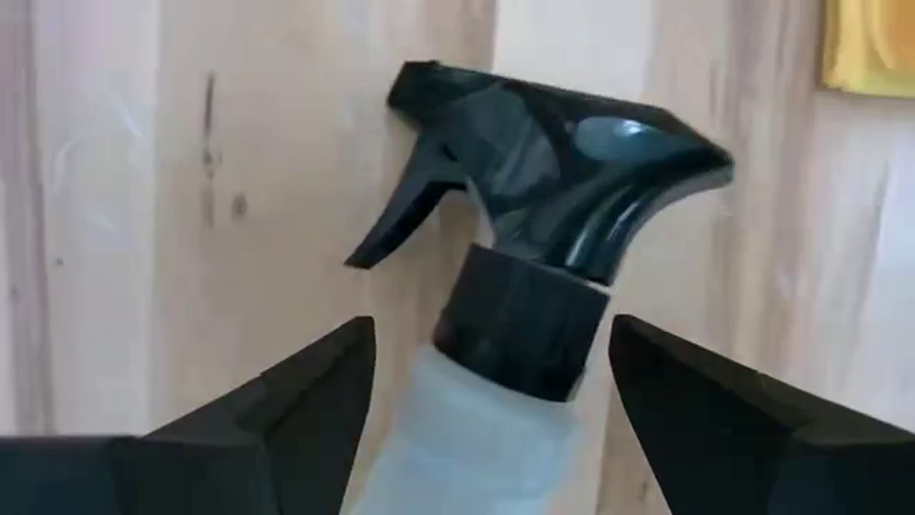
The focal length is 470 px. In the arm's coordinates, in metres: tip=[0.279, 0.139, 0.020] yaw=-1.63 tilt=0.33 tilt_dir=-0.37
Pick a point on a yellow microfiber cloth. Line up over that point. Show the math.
Yellow microfiber cloth: pixel (868, 49)
Where the gripper would land: (498, 341)
Gap right in the image ≈ 0.117 m
Gap up in the image ≈ 0.081 m
Image right, in the arm's axes = (cos(yaw), sin(yaw)) = (cos(-1.63), sin(-1.63)) = (-0.059, -0.998)
Image up, in the arm's axes = (-sin(yaw), cos(yaw)) = (0.998, -0.059)
Move = gap right * image right + gap up * image up = 0.117 * (-0.059, -0.998) + 0.081 * (0.998, -0.059) = (0.074, -0.122) m
Goal = tip + move = (0.279, 0.139) + (0.074, -0.122) = (0.353, 0.017) m
Length of the move = sqrt(0.074^2 + (-0.122)^2) = 0.143 m
Lined up to begin with (within 0.02 m)? 0.143 >= 0.02, so no
